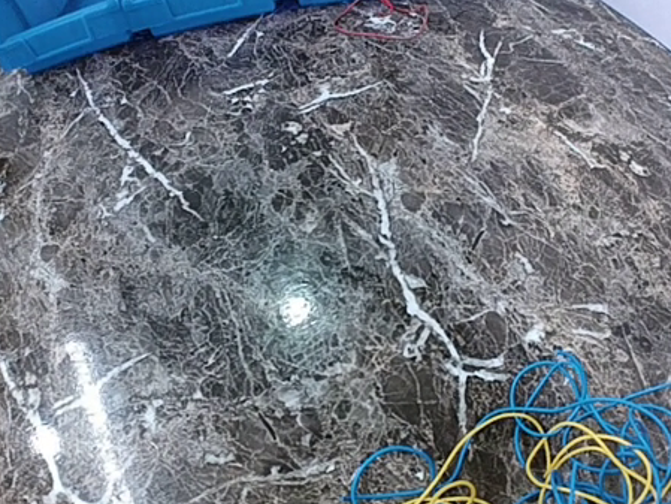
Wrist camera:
**Question:** By how much does the camera's distance to pixel (x=389, y=159) exceed its distance to pixel (x=169, y=353)?
**Answer:** About 6.5 centimeters

**Question:** Tell me the distance from the viewpoint to pixel (x=586, y=27).
**Answer:** About 42.7 centimeters

**Question:** In the actual world, pixel (x=384, y=115) is how far from pixel (x=23, y=310)?
**Answer:** About 29.3 centimeters

**Question:** Depth order question: does pixel (x=631, y=226) come after pixel (x=384, y=115) going away from the camera? (yes/no)
**Answer:** No

